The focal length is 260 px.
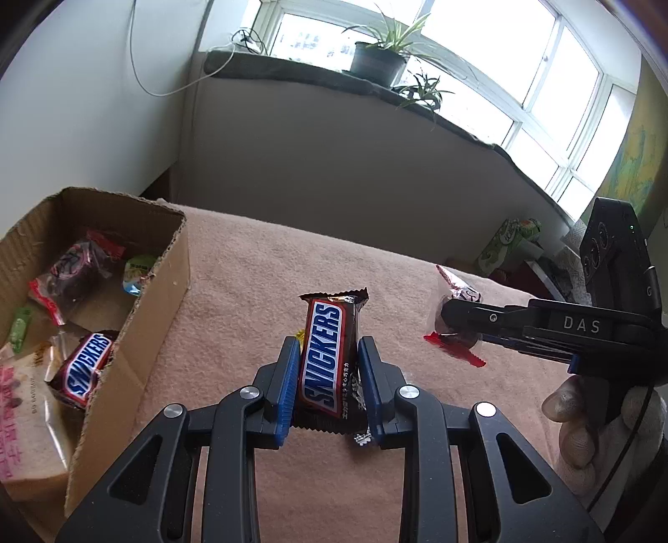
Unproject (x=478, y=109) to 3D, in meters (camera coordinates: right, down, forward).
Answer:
(0.916, -1.029, 1.123)

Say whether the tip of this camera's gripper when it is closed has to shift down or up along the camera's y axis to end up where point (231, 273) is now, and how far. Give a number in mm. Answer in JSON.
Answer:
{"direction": "up", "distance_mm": 39}

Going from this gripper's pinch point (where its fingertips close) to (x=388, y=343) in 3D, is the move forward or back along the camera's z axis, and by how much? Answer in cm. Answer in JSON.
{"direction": "forward", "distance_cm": 8.3}

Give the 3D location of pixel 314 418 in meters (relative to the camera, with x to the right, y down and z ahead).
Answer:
(-0.006, 0.058, 0.095)

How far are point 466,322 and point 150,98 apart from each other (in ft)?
2.023

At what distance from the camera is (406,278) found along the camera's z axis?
0.286 meters

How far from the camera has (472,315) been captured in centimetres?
14.3

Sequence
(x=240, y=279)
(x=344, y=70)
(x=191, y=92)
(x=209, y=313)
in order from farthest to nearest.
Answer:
(x=344, y=70) > (x=191, y=92) > (x=240, y=279) > (x=209, y=313)

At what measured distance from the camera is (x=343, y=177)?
0.666 metres

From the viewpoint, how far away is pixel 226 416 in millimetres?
65

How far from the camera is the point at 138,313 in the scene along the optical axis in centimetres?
9.8

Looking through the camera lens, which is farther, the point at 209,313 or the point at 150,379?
the point at 209,313

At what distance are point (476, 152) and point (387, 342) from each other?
27.73 inches

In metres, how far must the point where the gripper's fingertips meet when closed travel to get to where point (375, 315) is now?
0.109

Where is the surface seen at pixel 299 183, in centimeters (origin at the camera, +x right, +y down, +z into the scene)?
(-8.0, -25.7, 67.1)

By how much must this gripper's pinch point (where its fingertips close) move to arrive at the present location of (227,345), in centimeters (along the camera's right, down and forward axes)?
(-7.1, 1.2, 3.5)

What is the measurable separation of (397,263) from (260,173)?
19.95 inches

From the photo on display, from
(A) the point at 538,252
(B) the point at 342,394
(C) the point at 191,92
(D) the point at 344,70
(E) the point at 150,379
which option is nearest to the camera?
(B) the point at 342,394

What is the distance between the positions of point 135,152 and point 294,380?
1.789 feet

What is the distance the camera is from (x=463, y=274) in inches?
13.40

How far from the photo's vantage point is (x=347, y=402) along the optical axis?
0.096 metres

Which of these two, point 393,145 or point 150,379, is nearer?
point 150,379

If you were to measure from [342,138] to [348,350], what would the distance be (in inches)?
24.21

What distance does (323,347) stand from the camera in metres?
0.110

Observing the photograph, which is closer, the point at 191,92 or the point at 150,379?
the point at 150,379

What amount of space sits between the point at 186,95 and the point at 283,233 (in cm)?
55.2

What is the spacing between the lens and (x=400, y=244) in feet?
2.785
